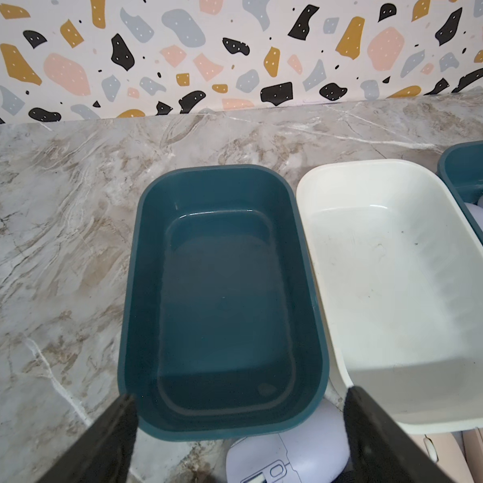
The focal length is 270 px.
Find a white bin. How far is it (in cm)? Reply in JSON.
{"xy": [432, 337], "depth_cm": 27.6}
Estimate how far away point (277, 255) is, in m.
0.315
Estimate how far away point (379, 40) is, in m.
0.419
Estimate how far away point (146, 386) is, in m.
0.236
